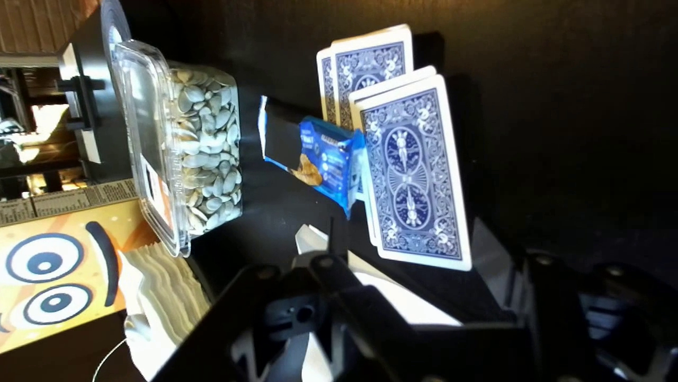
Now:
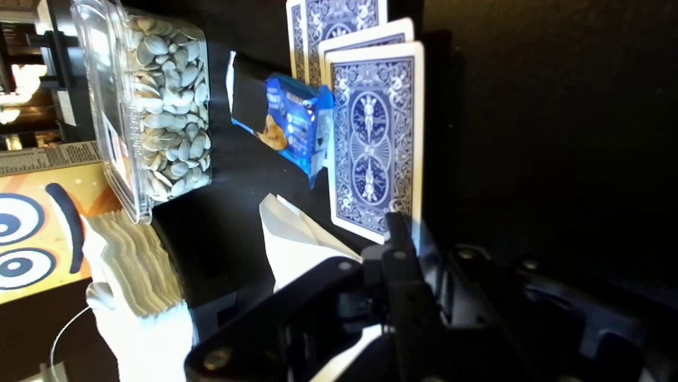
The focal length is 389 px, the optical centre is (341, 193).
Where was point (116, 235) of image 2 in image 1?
[151, 268]
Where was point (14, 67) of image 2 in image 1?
[34, 108]
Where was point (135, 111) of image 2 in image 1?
[176, 154]
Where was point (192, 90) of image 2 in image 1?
[224, 131]
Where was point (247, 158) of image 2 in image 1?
[278, 191]
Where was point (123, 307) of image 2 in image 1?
[161, 337]
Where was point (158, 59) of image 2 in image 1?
[195, 106]
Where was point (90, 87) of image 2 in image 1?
[129, 132]
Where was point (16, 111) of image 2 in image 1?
[35, 150]
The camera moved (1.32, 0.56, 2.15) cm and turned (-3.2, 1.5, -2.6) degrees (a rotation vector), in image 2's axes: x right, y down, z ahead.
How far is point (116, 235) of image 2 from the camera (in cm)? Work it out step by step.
In image 1: (151, 268)
Lens distortion: small
With the camera's turn undone = (151, 268) rotated by (3.2, -1.5, 2.6) degrees = (137, 238)
Parallax in x = 137 - 116 = 21 px
Pixels from centre = 137 - 341 = -204 px
Depth = (focal length · move right - pixels from centre · move ahead) / parallax = (389 · 1.32 - (-204) · 2.15) / 21 = (513.48 - (-438.6)) / 21 = 952.08 / 21 = 45.3 cm
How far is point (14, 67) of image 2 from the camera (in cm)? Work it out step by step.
In image 1: (34, 108)
Lens distortion: small
With the camera's turn undone = (34, 108) rotated by (3.2, -1.5, 2.6) degrees = (17, 68)
Parallax in x = 17 - 14 = 3 px, too small to triangulate
Depth ≈ 441.4 cm
